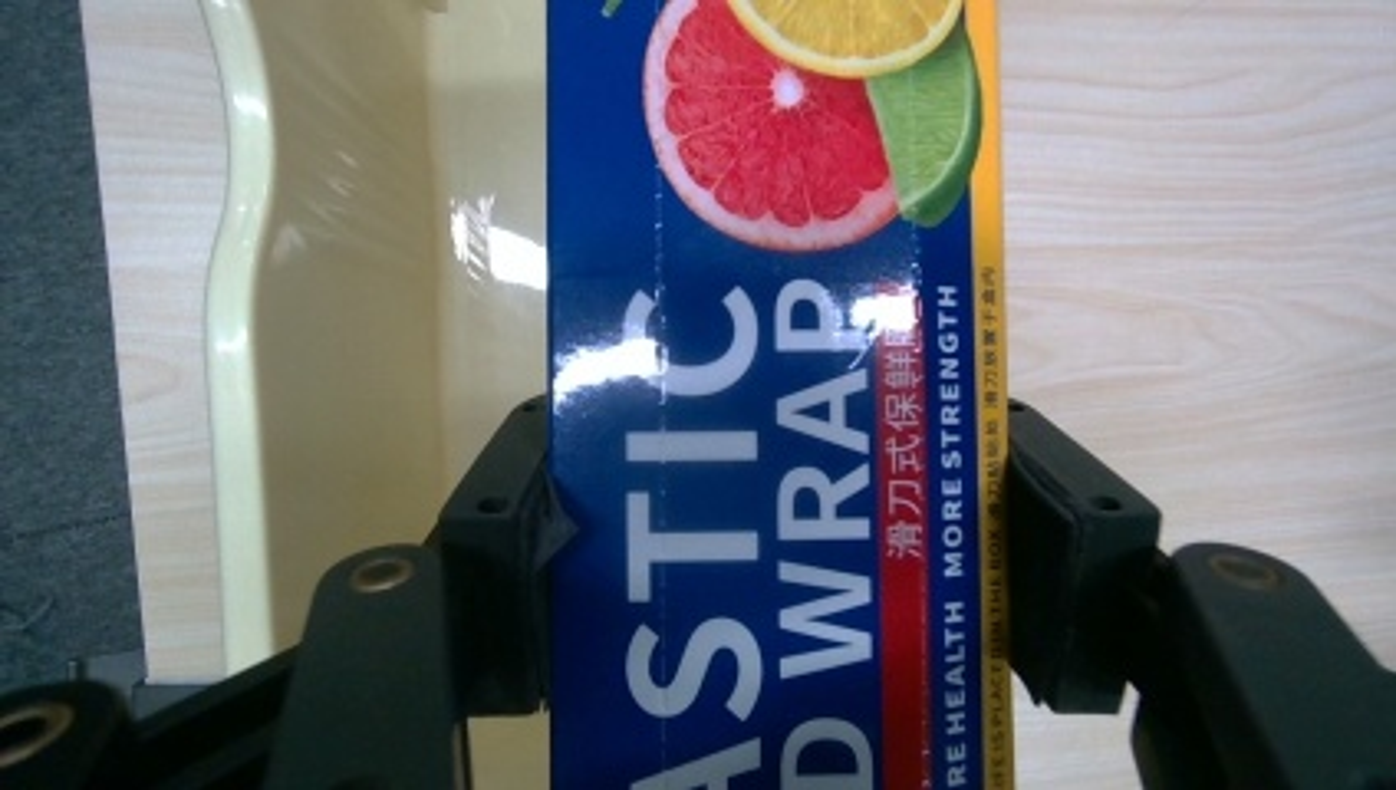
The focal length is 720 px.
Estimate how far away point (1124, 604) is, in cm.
7.4
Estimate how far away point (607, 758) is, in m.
0.079
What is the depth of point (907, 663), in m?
0.081
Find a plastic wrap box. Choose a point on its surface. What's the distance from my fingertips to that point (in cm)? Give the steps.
Where the fingertips would meet: pixel (759, 442), depth ≈ 11.4 cm
Plastic wrap box: pixel (765, 409), depth ≈ 8.2 cm
Ahead = object depth − fingertip depth = 8.2 − 11.4 = -3.2 cm
Right of the fingertips ≈ -0.2 cm
Down from the fingertips ≈ -0.6 cm
Total distance = √(ahead² + right² + down²) = √((-3.2)² + (-0.2)² + (-0.6)²) = 3.3 cm
